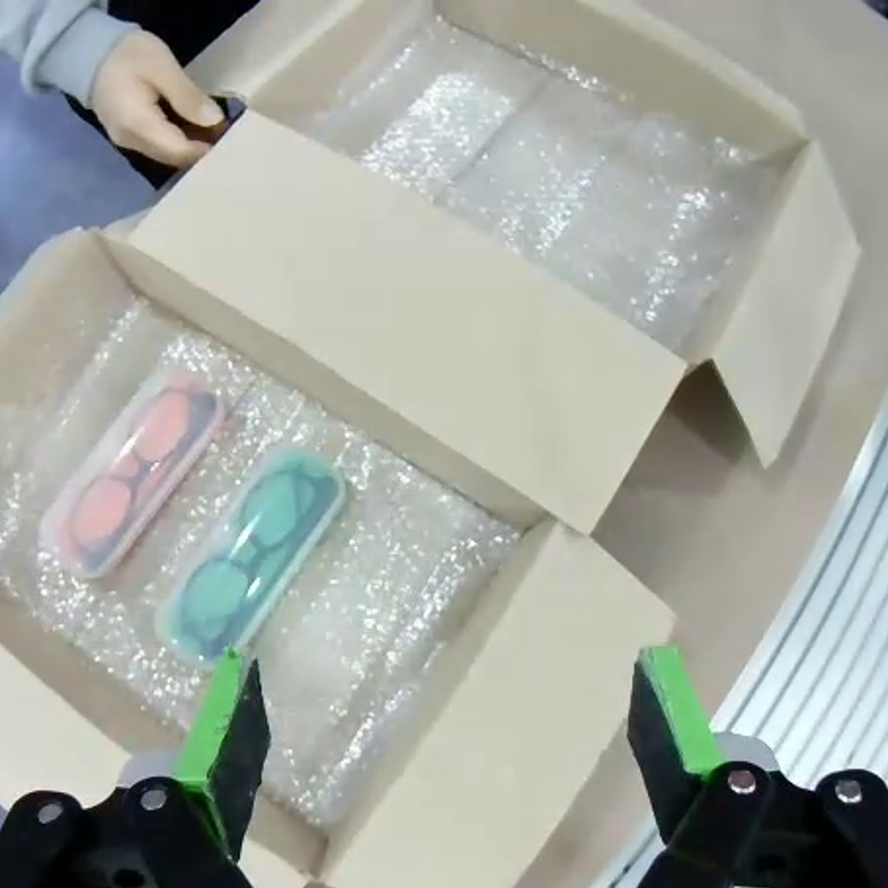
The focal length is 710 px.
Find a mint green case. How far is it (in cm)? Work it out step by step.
Pixel: (254, 551)
Edge pixels: (179, 653), (321, 460)
Size in pixels = sqrt((321 - 179)^2 + (653 - 460)^2) = 240 px
Actual size: about 16.9 cm
Distance from the camera = focal length * actual size / size in pixels = 710 * 16.9 / 240 = 50.0 cm
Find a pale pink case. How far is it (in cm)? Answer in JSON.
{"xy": [131, 481], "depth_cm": 48.6}
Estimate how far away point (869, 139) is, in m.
0.582
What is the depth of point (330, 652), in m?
0.470
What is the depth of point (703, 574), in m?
0.490
